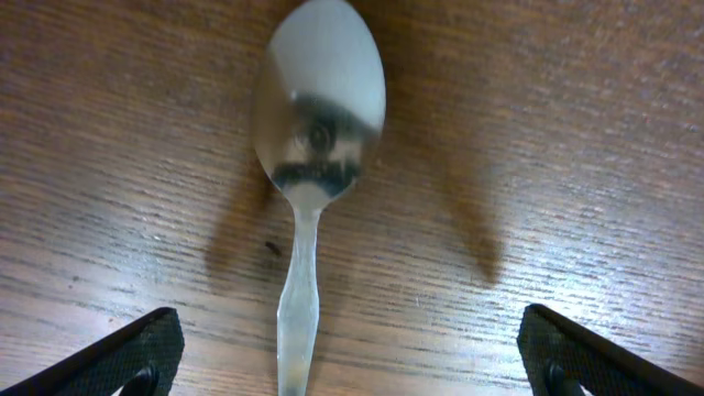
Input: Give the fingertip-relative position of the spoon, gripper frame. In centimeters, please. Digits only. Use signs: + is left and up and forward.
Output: (0.6, 6.0, 0.4)
